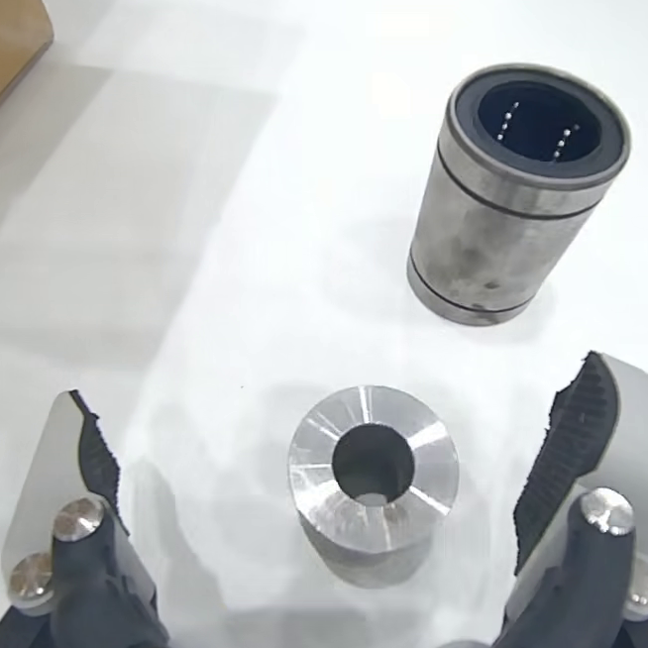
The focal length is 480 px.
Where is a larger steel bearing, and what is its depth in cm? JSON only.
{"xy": [520, 192], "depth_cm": 12.0}
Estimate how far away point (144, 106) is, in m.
0.23
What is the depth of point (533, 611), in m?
0.07
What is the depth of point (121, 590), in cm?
7.5
